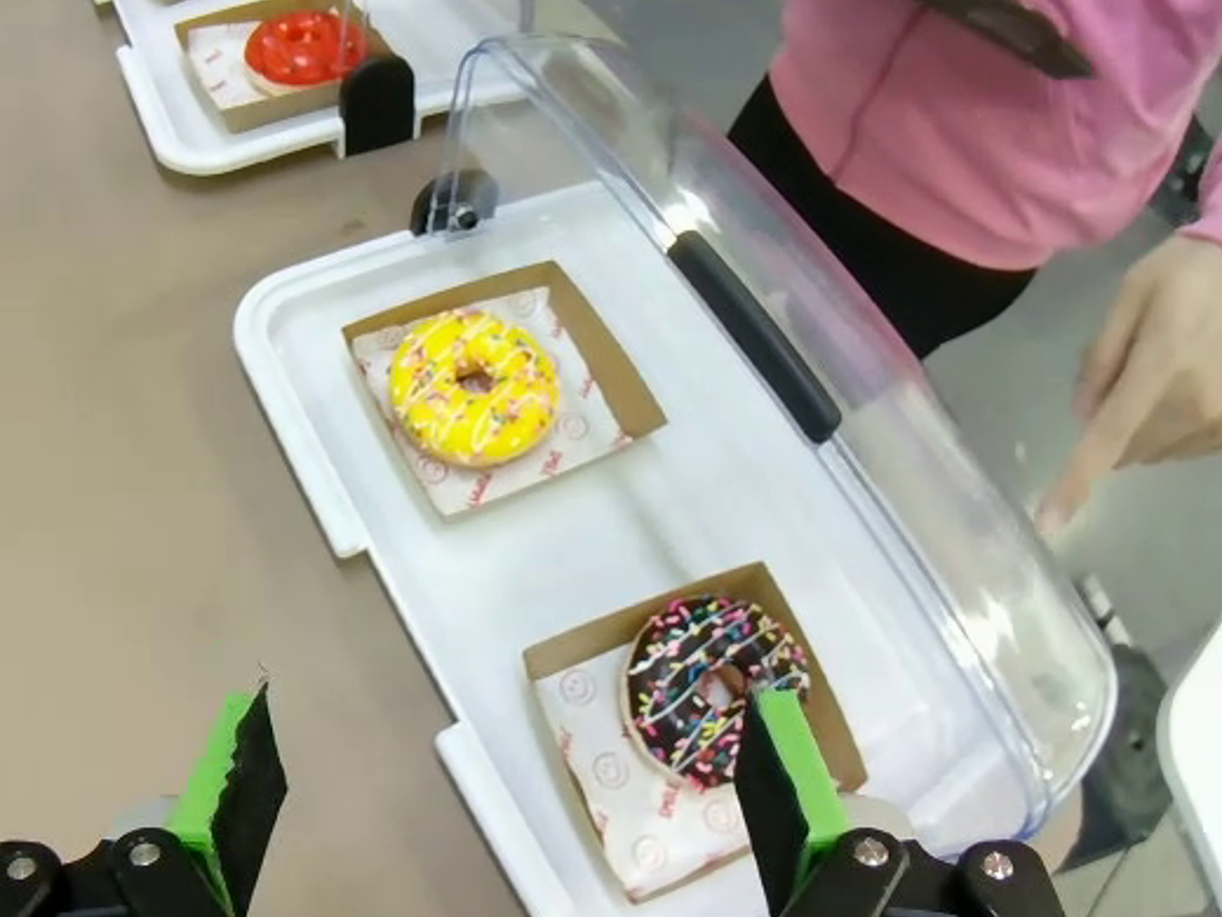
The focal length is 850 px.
With y measured downward from the top of the image, whose center has the lower y number, the red-glazed donut at (292, 45) or the yellow donut at (471, 375)?
the red-glazed donut
If a ripple spread out evenly in all directions from the camera, which object would it pass first, the sprinkled donut at (701, 654) or the red-glazed donut at (292, 45)?
the sprinkled donut
Would sliding the red-glazed donut at (292, 45) a little leftward in the image bring it nearer to the sprinkled donut at (701, 654)?
no
Does moving the red-glazed donut at (292, 45) a short way to the right in the image take it farther from the sprinkled donut at (701, 654)?
no
Turn the image a quarter turn anticlockwise: which of the red-glazed donut at (292, 45) or the sprinkled donut at (701, 654) is then nearer the left-hand edge?
the red-glazed donut
